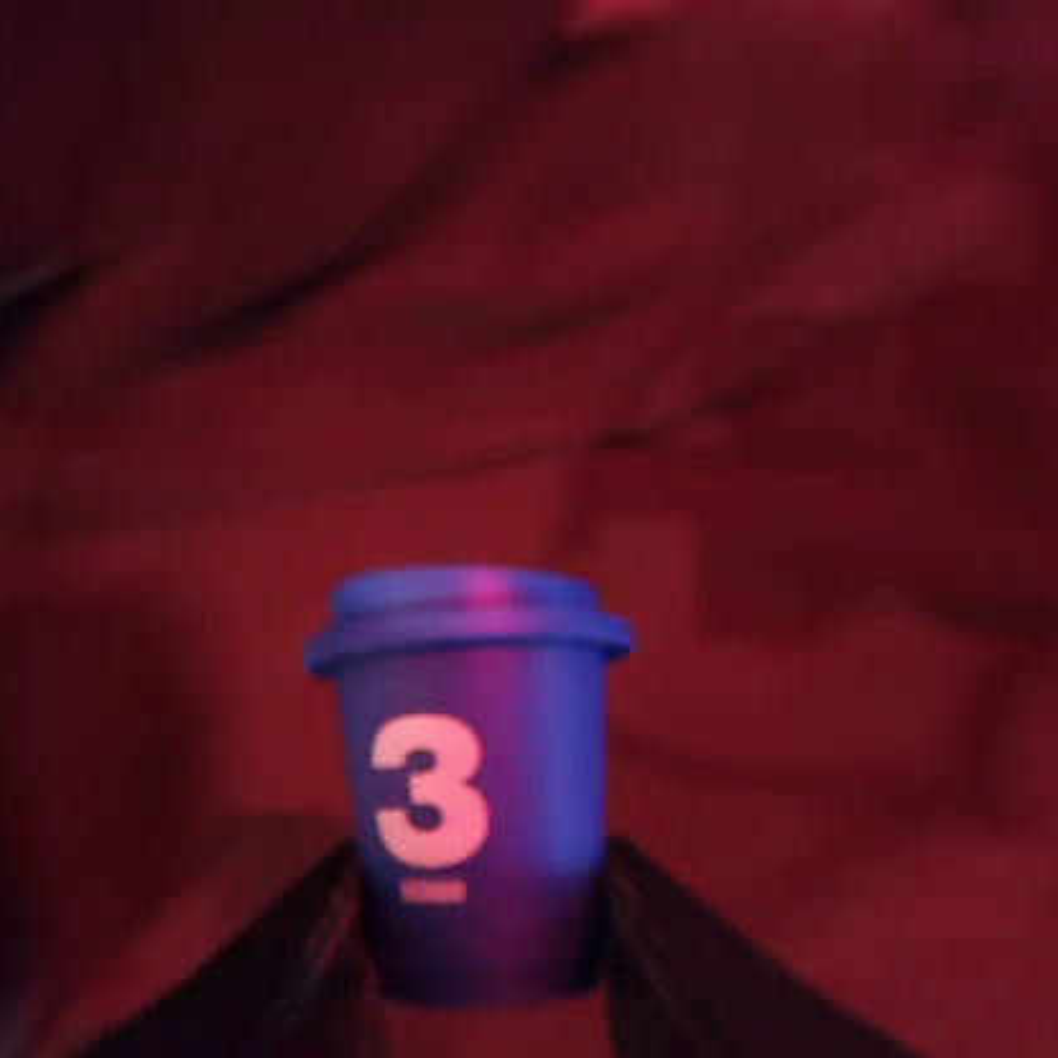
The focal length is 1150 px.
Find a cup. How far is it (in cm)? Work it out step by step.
Location: (467, 669)
Opposite edges: (469, 567), (469, 1005)
Size in the image = 1005 - 567 = 438 px
Real size ≈ 4.2 cm
Depth = focal length * real size / size in the image = 1150 * 4.2 / 438 = 11.0 cm
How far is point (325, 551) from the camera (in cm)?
27.7
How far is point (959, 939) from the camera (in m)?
0.250
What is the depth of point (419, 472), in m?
0.279
